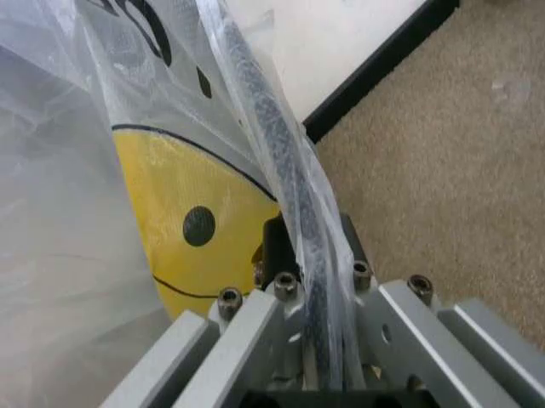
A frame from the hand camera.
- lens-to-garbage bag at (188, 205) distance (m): 0.13
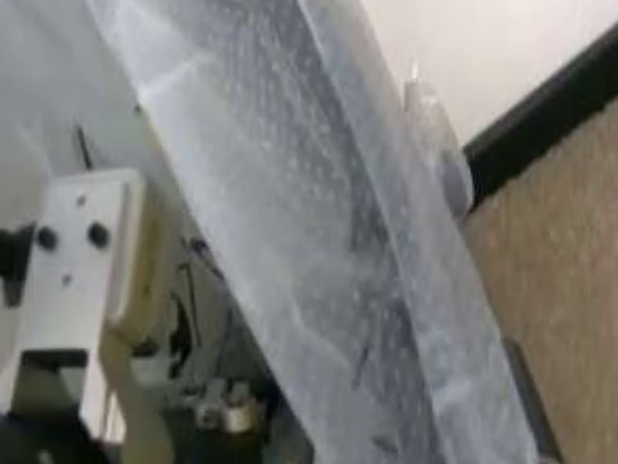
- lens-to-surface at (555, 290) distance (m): 0.52
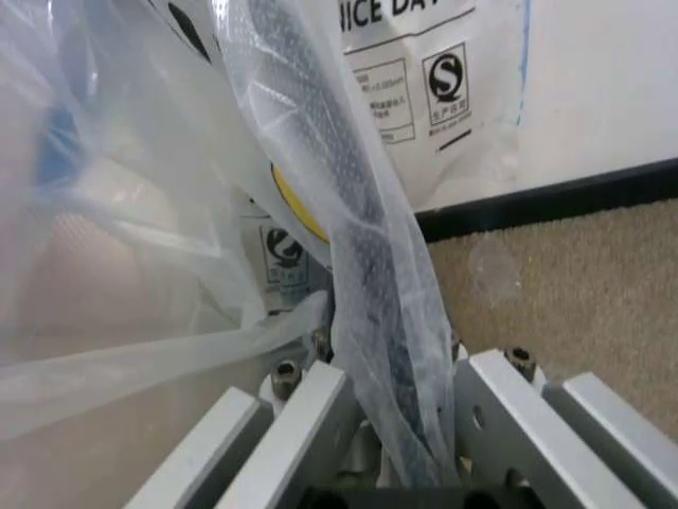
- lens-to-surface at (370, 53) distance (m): 0.37
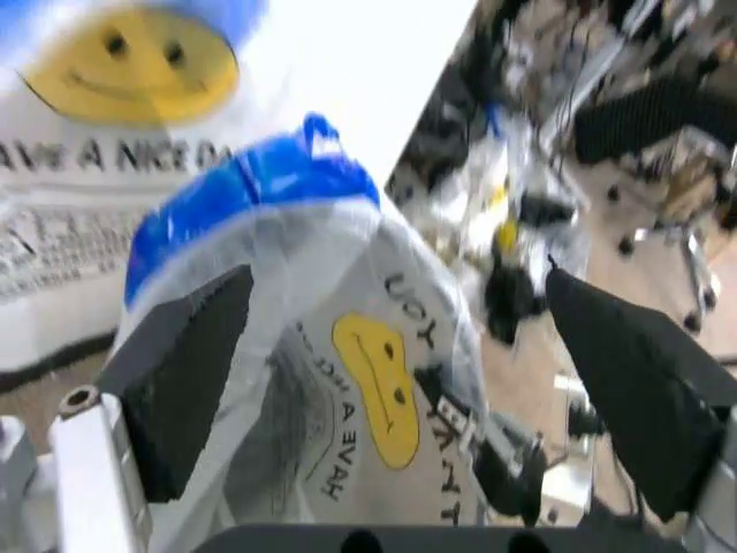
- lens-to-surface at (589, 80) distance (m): 1.49
